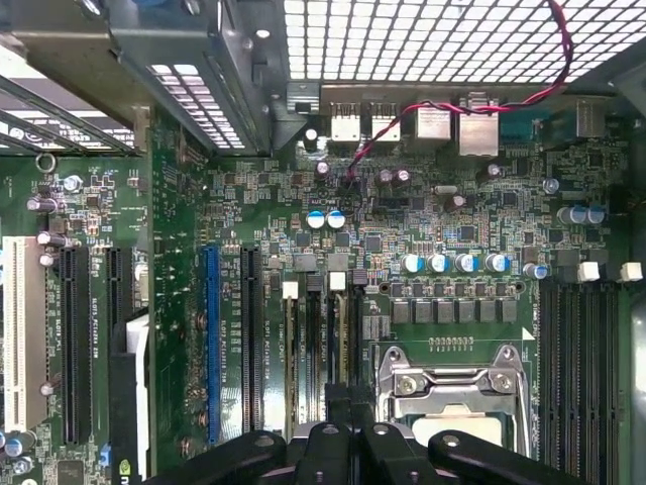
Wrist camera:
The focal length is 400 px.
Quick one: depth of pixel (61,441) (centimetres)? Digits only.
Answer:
18.7
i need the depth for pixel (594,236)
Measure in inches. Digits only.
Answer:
7.7
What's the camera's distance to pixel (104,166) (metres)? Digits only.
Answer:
0.187
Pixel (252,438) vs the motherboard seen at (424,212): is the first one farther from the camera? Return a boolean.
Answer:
false
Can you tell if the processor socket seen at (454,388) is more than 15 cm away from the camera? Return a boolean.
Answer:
true
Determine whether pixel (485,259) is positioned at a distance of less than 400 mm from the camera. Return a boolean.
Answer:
true
